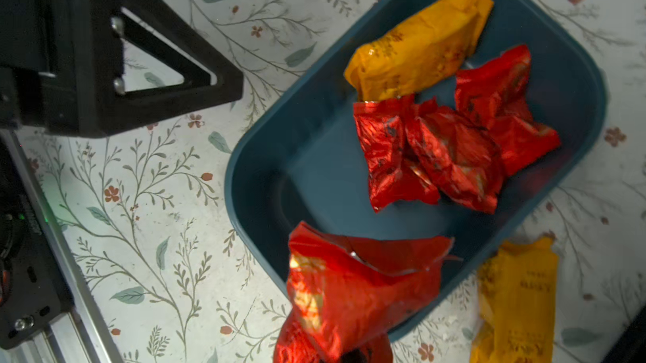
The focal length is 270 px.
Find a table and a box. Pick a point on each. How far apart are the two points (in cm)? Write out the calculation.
Table: at (139, 224), depth ~ 25.2 cm
Box: at (325, 171), depth ~ 24.4 cm
Offset across the image ~ 18.2 cm
Depth offset = 25.2 - 24.4 = 0.8 cm
Total distance = sqrt(offset across the image**2 + depth offset**2) = sqrt(18.2**2 + 0.8**2) = 18.2 cm
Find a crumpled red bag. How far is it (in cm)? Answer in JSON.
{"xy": [357, 290], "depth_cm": 7.8}
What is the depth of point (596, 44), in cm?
24.1
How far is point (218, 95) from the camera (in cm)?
15.0
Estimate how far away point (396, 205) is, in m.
0.24
